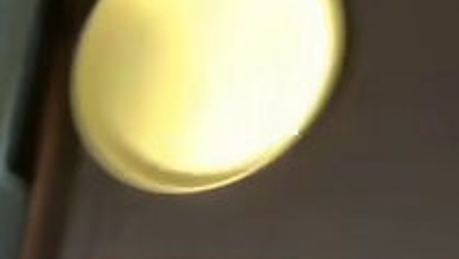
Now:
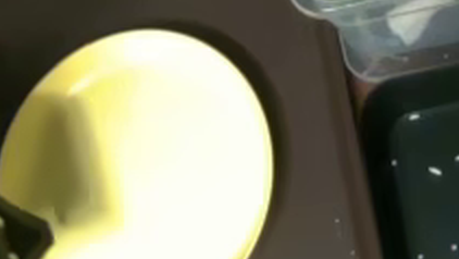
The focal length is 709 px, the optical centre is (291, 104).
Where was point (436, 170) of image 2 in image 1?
out of view
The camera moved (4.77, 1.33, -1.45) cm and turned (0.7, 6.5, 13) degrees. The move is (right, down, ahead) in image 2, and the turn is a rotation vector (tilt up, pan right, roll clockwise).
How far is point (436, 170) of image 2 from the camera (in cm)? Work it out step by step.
In image 1: out of view, so can't triangulate
Depth by eye ~ 39.1 cm
